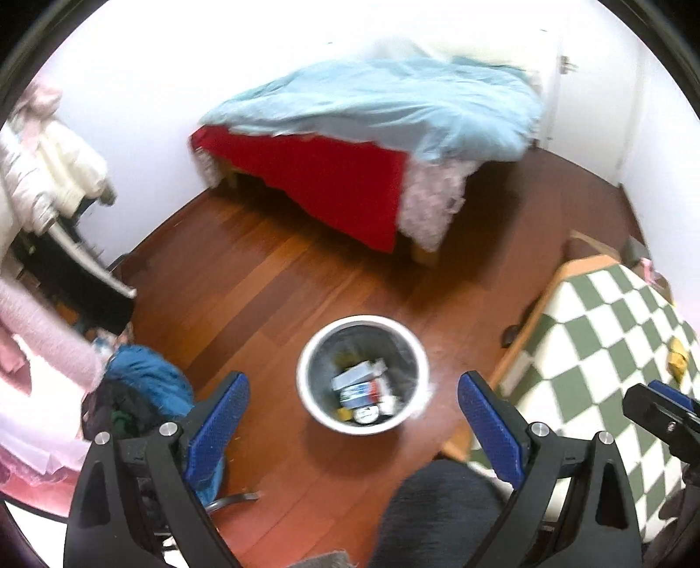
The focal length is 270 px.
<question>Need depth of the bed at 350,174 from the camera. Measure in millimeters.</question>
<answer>Roughly 801 mm</answer>
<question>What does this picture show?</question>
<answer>It shows a bedroom with a wooden floor, seen past gripper fingers with blue pads, with a round bin on the floor, a bed at the back, clothes on the left and a checkered surface on the right.</answer>
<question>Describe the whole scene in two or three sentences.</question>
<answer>A bed with light blue and red covers stands against a white wall in a room with a reddish-brown wooden floor, near a white door. A round bin with a white rim and some small items inside sits on the floor, with hanging clothes to the left and a green and white checkered surface to the right. Black gripper parts with blue pads show in the foreground.</answer>
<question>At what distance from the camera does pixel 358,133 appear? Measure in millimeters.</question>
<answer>Roughly 654 mm</answer>
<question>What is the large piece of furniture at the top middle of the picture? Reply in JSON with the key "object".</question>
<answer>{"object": "bed"}</answer>
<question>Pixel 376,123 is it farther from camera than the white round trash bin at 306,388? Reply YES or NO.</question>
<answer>YES</answer>
